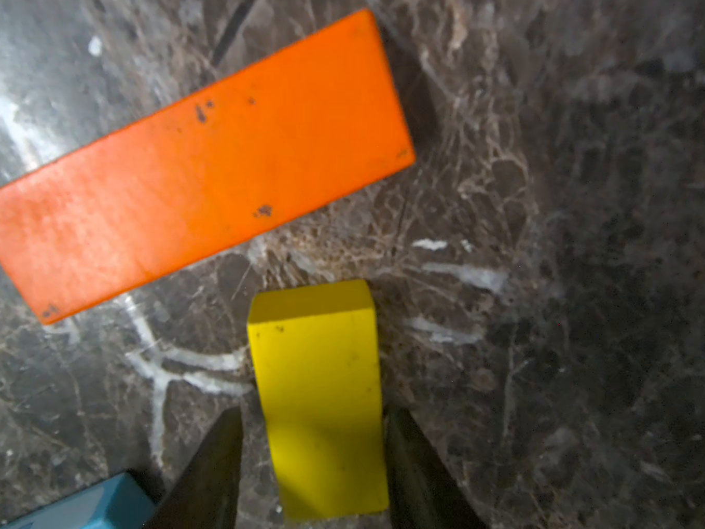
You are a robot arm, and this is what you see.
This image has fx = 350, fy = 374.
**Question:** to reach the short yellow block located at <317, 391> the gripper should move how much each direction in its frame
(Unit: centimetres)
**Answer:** Right: 0.2 cm, up: 1.7 cm, back: 0.4 cm

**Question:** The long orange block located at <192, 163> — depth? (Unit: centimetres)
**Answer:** 6.9 cm

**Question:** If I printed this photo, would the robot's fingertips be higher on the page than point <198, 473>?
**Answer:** Yes

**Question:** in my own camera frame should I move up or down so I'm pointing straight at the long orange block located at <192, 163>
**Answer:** Up

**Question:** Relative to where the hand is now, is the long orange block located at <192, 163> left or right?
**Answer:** Left

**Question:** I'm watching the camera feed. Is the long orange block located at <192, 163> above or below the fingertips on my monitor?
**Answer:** Above

